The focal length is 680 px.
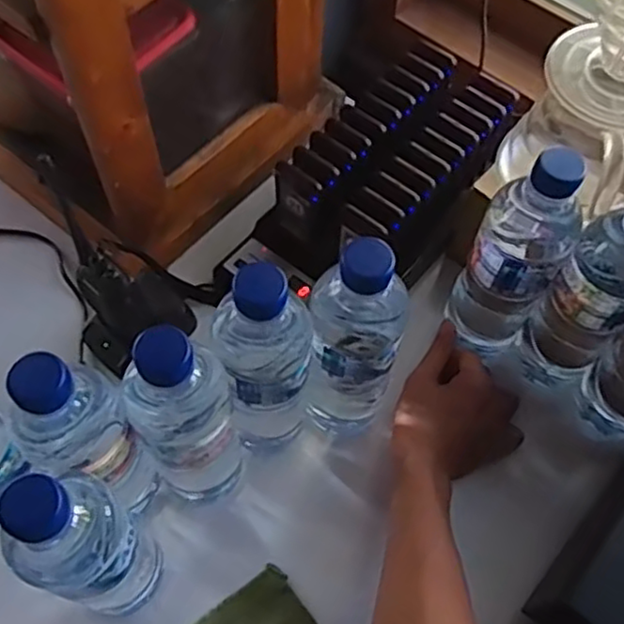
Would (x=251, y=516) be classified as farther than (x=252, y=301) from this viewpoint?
Yes

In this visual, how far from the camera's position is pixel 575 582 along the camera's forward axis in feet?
1.612

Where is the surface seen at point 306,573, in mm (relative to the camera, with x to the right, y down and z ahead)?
(-4, 202, 514)

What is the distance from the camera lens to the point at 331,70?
781mm

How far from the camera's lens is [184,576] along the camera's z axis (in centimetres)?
51.7

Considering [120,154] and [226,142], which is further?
[226,142]

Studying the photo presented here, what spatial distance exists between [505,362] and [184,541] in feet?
1.037

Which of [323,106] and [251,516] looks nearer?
[251,516]

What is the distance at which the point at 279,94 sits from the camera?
0.660 meters

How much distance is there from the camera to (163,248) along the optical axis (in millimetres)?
628

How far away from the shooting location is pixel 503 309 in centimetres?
54.0

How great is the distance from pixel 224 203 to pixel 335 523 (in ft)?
1.058

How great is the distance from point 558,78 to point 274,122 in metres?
0.274

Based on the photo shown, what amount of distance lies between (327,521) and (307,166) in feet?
0.960

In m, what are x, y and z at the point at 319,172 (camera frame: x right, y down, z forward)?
(0.005, -0.117, 0.574)

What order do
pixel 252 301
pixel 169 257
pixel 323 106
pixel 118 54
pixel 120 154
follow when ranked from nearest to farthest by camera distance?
pixel 252 301 → pixel 118 54 → pixel 120 154 → pixel 169 257 → pixel 323 106

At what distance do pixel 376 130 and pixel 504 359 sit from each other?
0.232 meters

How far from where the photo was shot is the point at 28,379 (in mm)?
346

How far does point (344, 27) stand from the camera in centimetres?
74.8

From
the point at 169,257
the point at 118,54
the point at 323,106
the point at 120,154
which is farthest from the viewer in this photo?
the point at 323,106

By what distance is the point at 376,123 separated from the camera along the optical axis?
0.603 meters

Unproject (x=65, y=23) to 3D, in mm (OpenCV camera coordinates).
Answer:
(-153, -178, 425)

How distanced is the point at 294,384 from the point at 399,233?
0.179 metres
